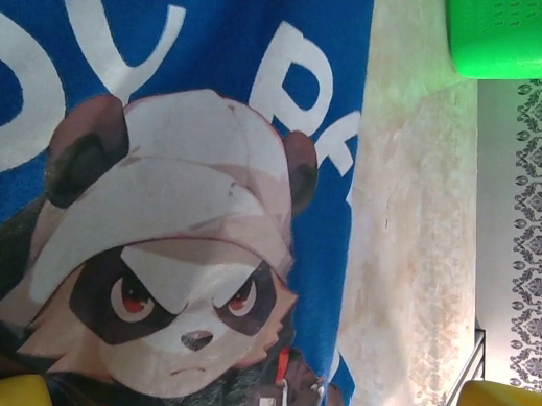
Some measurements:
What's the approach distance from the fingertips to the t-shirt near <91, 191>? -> 2.4cm
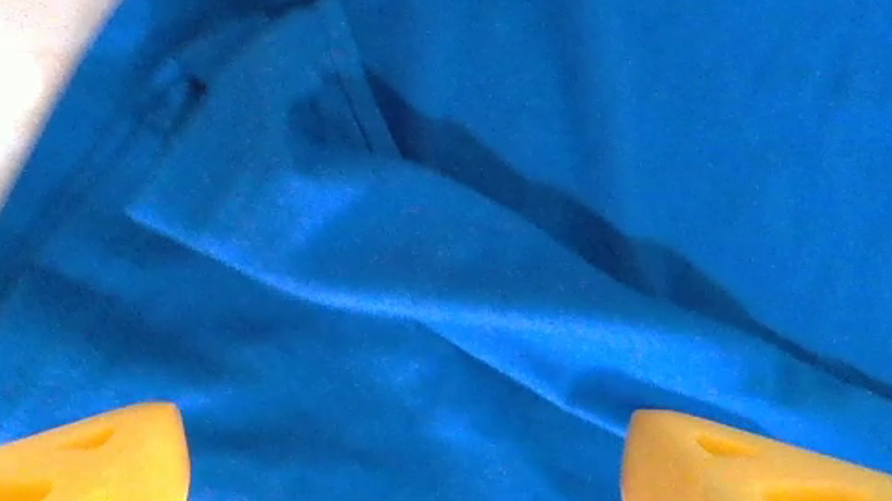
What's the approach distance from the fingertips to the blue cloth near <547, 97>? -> 12.5cm
